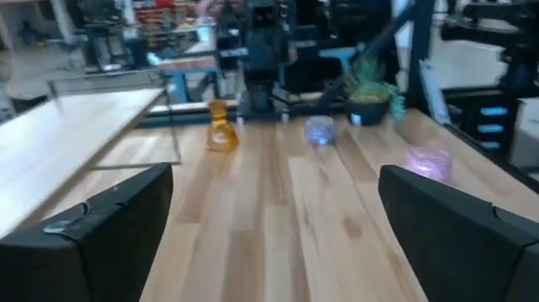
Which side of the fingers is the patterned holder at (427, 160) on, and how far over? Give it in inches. 10.2 in to the right.
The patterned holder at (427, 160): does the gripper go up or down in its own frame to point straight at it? Down.
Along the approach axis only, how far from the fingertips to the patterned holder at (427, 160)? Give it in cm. 33.4 cm.
